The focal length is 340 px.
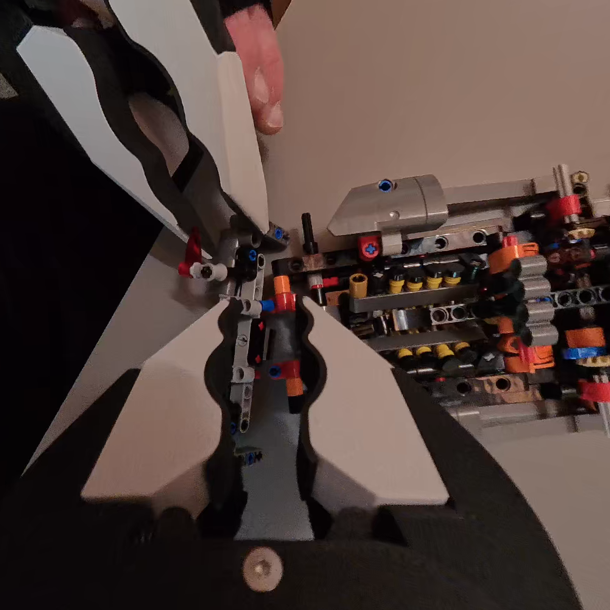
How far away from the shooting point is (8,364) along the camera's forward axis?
0.21m

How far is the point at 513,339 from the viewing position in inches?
5.88

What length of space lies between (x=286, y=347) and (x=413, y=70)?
0.16m

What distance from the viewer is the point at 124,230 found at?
0.973 ft

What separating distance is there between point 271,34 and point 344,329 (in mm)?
124

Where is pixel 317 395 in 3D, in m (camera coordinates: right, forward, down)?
(0.003, 0.086, 0.024)

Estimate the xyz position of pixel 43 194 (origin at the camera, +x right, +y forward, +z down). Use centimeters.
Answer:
(-21.4, 26.3, -8.8)

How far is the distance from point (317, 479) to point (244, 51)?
15.1 centimetres

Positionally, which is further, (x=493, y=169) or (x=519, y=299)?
(x=493, y=169)

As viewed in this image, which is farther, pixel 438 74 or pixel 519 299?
pixel 438 74

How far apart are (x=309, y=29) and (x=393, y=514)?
0.782 ft

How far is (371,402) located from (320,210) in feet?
0.43

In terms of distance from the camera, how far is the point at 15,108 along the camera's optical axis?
0.28 m

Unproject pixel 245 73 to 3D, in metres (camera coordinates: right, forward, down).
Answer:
(-0.024, 0.139, -0.088)

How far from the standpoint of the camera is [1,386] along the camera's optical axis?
0.20m

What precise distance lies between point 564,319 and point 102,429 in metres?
0.19

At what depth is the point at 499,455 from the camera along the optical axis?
17.6cm

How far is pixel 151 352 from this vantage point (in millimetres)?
180

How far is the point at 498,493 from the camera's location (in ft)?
0.21

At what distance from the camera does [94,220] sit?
282 millimetres
